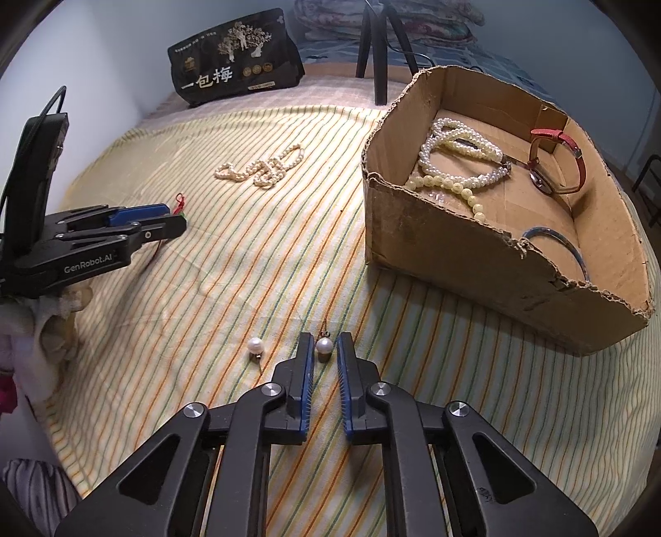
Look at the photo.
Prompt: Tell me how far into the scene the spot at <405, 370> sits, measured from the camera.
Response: 11.2 centimeters

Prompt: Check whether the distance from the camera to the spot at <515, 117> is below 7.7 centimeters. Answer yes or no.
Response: No

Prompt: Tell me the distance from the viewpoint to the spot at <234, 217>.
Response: 17.7 centimeters

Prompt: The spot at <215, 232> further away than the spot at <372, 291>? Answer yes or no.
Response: Yes

